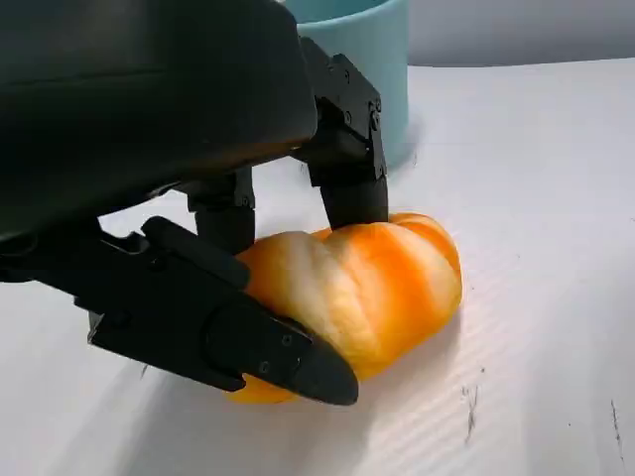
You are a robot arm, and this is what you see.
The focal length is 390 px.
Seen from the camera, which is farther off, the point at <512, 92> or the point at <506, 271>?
the point at <512, 92>
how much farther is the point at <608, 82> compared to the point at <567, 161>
approximately 0.058 m
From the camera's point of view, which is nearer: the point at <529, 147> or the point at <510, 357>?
the point at <510, 357>
